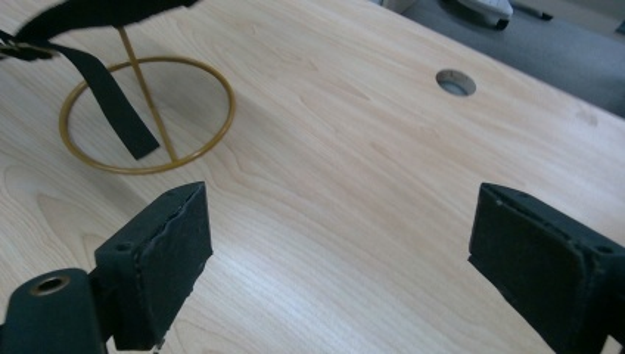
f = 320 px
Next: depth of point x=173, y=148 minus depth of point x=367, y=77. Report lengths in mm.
-86
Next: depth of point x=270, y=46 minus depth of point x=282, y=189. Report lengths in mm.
114
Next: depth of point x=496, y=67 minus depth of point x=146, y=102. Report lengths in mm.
97
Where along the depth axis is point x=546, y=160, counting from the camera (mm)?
329
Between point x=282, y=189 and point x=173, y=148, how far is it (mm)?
107
